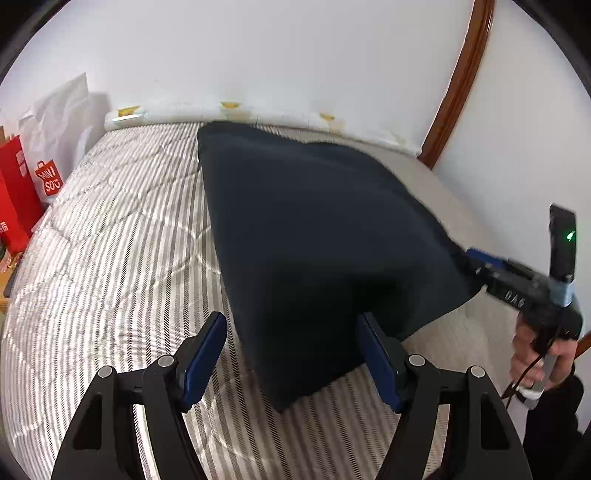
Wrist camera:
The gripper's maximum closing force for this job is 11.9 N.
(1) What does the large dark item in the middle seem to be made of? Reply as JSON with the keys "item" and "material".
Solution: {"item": "large dark item in the middle", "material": "fabric"}
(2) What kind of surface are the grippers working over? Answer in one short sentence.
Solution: They are over a bed or mattress with a striped, quilted surface.
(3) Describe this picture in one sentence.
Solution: A dark pillow or cushion-like piece of fabric lies on a striped bed, with black grippers in the foreground, a hand holding a black device on the right, and bags on the left.
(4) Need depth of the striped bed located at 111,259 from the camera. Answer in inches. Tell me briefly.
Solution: Maybe 6.7 inches.
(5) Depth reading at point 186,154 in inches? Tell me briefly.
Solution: Somewhere near 12.3 inches.
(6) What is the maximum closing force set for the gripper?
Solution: 11.9 N
